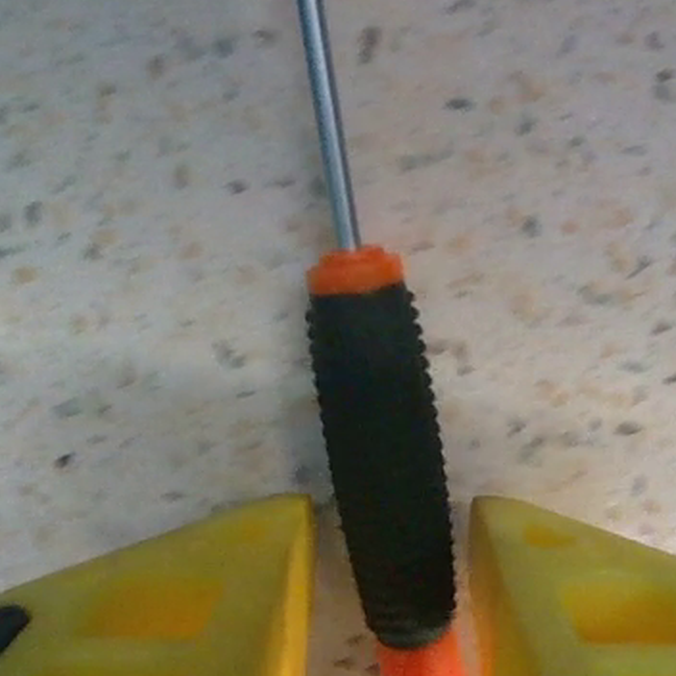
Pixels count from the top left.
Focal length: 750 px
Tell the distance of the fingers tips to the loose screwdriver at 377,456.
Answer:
1.9 centimeters.
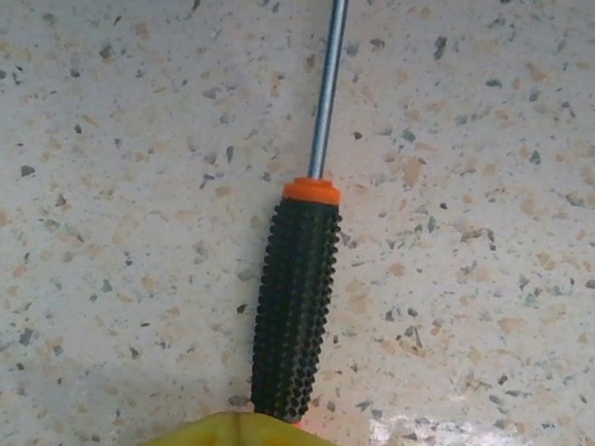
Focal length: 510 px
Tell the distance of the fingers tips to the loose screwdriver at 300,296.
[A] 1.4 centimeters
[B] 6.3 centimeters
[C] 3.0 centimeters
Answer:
[C]
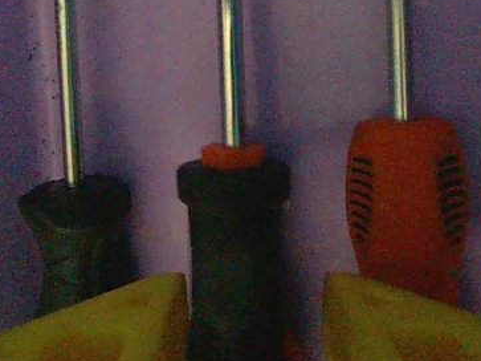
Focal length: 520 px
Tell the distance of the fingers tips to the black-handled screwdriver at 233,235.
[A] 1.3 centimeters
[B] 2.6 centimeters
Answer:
[A]
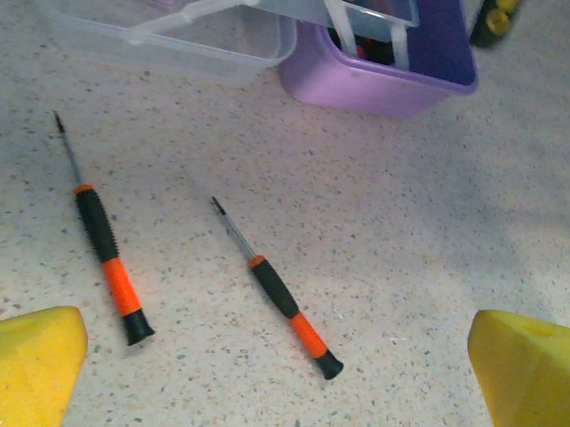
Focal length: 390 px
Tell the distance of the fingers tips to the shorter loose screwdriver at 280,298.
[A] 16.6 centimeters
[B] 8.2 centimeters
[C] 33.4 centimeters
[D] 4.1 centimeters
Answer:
[A]
